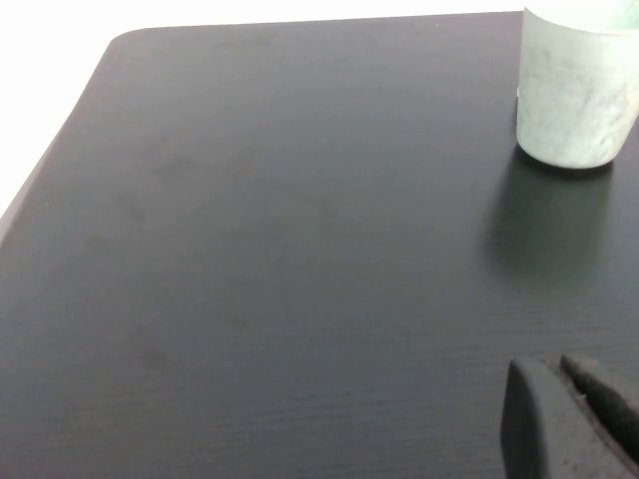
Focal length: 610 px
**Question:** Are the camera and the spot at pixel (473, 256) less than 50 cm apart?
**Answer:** yes

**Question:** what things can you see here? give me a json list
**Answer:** ["pale cup", "dark table", "gripper fingers"]

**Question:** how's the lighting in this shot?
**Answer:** bright, with a blown-out white background

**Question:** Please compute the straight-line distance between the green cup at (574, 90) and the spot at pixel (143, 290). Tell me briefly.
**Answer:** Approximately 24.3 cm.

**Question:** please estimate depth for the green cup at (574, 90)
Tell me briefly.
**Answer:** About 32.4 cm.

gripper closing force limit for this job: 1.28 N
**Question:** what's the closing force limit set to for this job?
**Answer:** the closing force limit is 1.28 N.

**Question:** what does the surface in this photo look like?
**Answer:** it's a dark, slightly shiny tabletop with a faint grain and a rounded corner.

